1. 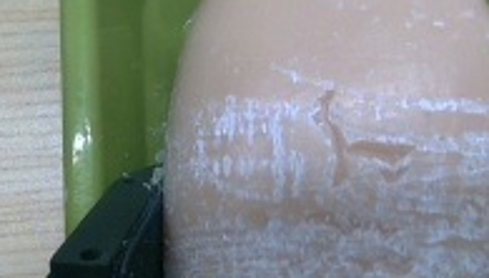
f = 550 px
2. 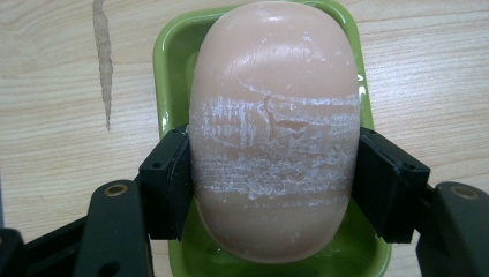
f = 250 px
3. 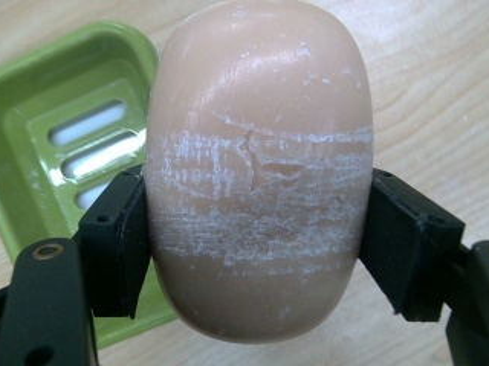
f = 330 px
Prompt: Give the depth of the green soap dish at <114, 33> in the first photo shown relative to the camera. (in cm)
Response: 10.9 centimetres.

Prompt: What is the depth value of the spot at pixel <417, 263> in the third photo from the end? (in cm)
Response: Its depth is about 6.9 centimetres.

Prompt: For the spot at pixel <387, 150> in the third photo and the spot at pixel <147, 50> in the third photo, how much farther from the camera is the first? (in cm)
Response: Around 3.8 centimetres deeper.

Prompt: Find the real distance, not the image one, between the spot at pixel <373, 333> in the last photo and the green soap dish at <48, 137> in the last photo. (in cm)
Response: I'd say 19.6 centimetres.

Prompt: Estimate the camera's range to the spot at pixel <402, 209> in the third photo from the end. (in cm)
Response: Roughly 6.8 centimetres from the viewpoint.

